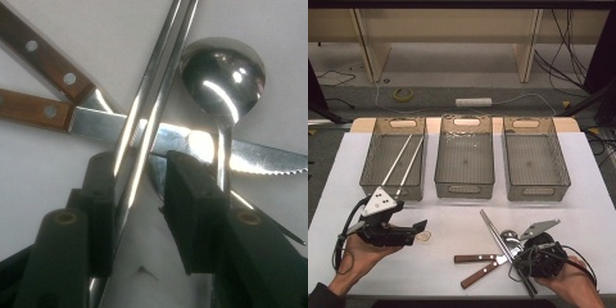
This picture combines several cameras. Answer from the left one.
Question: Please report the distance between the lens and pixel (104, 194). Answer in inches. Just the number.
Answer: 2.9

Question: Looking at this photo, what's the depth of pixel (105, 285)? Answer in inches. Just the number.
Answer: 4.6

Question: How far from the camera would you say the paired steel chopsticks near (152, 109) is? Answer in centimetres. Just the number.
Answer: 13.0

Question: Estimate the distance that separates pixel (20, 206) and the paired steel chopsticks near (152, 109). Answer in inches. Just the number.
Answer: 3.0

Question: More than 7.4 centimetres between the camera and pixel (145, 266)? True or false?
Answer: True

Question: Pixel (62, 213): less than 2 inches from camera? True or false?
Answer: False

